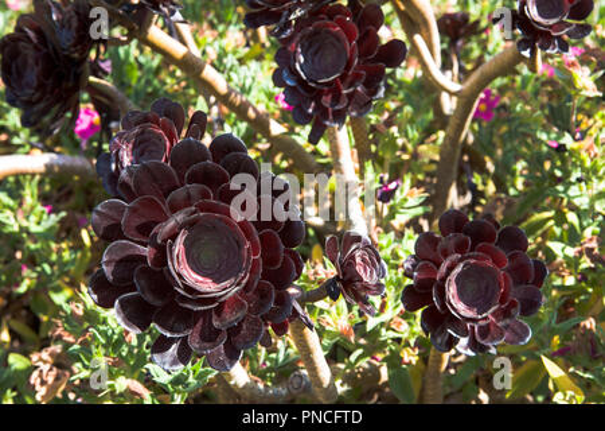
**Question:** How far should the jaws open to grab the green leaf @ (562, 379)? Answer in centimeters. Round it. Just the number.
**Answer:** 1

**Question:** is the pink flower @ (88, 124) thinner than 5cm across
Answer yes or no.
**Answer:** Yes

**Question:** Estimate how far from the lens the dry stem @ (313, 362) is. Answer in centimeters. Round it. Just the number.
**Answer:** 72

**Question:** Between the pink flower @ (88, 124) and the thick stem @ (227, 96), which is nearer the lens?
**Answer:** thick stem

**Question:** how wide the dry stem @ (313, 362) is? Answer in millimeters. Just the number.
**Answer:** 15

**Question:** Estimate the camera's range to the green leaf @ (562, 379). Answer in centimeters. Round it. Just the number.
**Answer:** 79

